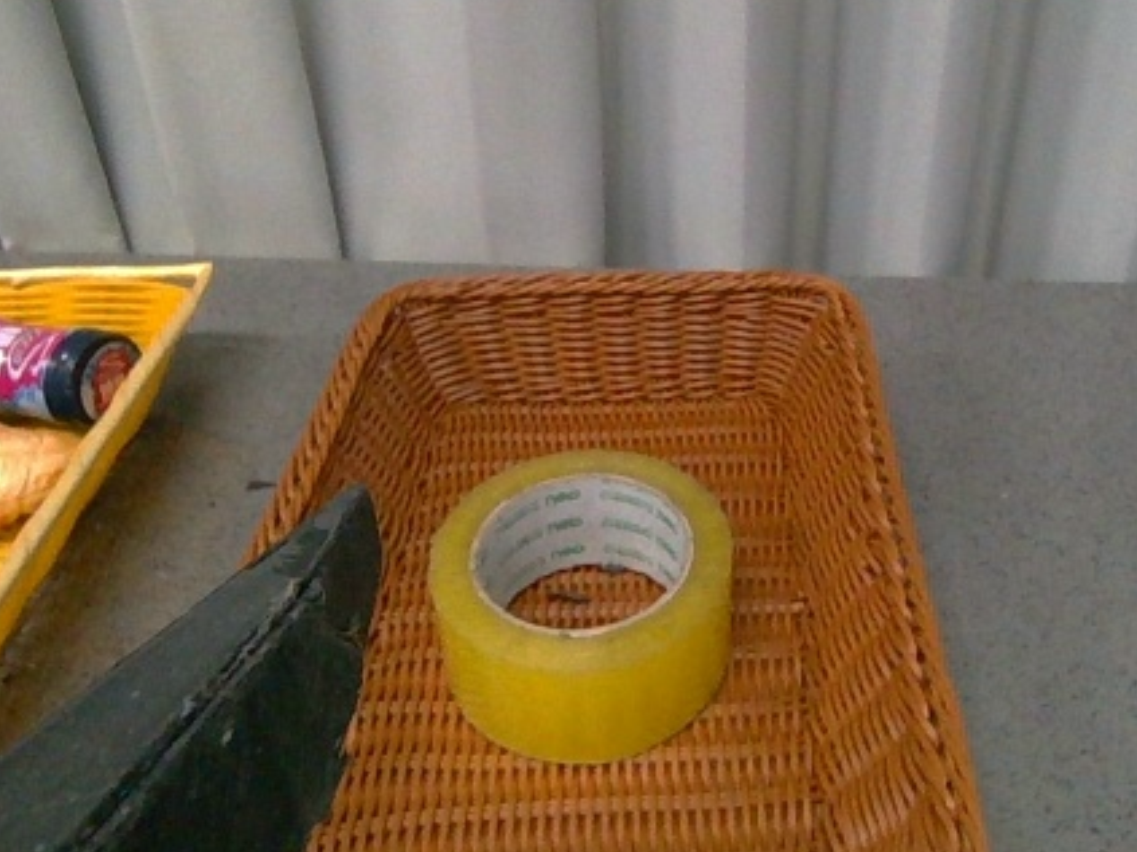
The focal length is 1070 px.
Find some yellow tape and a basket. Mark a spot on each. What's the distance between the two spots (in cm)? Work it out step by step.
Yellow tape: pixel (552, 692), depth ≈ 35.0 cm
Basket: pixel (821, 786), depth ≈ 37.0 cm
Difference across the image ≈ 9.9 cm
Depth difference = 37.0 − 35.0 = 2.0 cm
Straight-line distance = √(difference across the image² + depth difference²) = √(9.9² + 2.0²) = 10.1 cm
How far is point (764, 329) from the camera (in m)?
0.553
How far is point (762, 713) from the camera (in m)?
0.397
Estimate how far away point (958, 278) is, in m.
0.707
